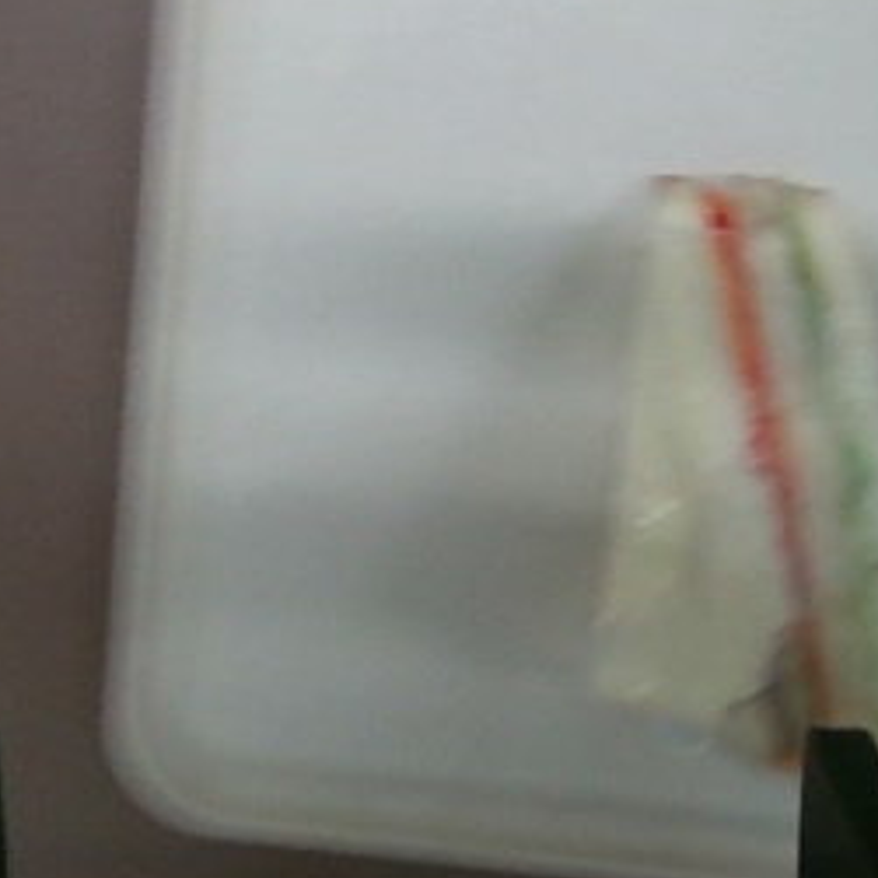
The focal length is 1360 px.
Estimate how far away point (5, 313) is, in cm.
36.6
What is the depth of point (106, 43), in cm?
35.2
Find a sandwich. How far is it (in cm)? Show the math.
Location: (760, 487)
Edges: (762, 180), (762, 764)
Apparent size = 764 - 180 = 584 px
Real size ≈ 16.7 cm
Depth = focal length · real size / apparent size = 1360 · 16.7 / 584 = 38.9 cm
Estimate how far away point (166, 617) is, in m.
0.38
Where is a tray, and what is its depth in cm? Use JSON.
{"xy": [400, 218], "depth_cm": 36.0}
